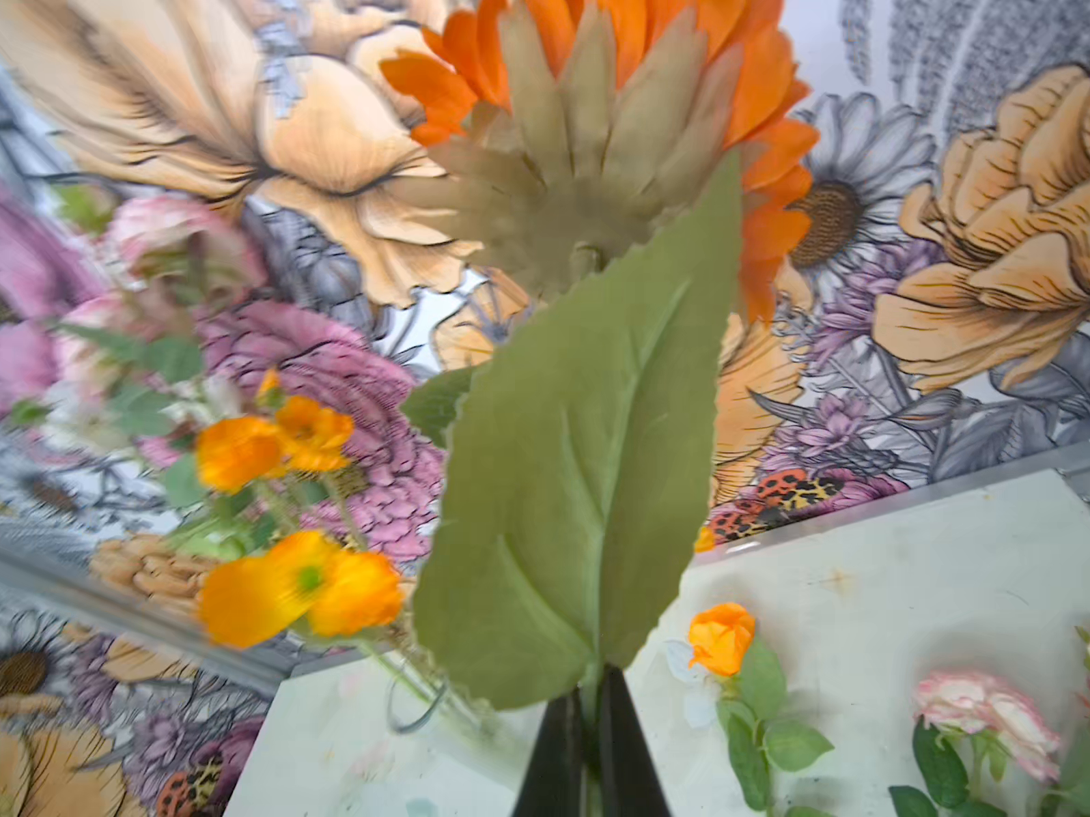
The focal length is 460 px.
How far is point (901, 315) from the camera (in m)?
0.36
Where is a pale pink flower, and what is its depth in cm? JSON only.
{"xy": [968, 701], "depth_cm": 31.4}
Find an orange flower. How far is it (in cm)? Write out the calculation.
Pixel: (722, 627)
Opposite edges: (690, 627), (748, 646)
Size in pixels = sqrt((748 - 690)^2 + (646 - 627)^2) = 61 px
Real size ≈ 5.4 cm
Depth = focal length * real size / size in pixels = 460 * 5.4 / 61 = 40.7 cm
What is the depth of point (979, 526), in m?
0.42
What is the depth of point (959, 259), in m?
0.33
